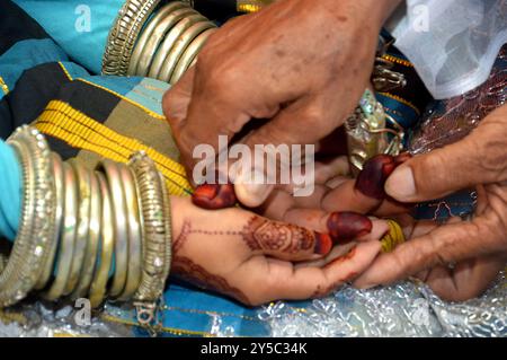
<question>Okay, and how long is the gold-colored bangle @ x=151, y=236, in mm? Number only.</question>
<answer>80</answer>
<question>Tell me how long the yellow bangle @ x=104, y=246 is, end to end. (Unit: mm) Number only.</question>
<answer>61</answer>
